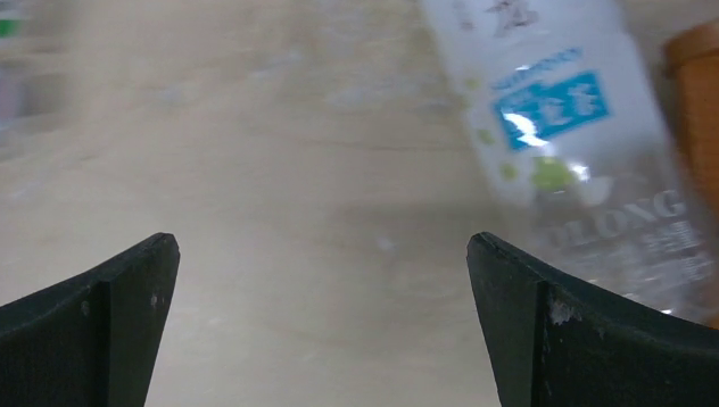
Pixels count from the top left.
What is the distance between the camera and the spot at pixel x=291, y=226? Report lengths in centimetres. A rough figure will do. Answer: 23 centimeters
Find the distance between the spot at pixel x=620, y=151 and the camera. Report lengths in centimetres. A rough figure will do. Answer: 16 centimeters
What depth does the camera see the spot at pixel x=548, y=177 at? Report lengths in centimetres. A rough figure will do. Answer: 16 centimeters
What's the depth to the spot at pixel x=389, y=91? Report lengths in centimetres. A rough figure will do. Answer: 23 centimeters
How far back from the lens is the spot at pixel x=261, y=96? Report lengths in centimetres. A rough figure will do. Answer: 24 centimeters
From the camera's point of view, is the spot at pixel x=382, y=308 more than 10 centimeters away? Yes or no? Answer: Yes
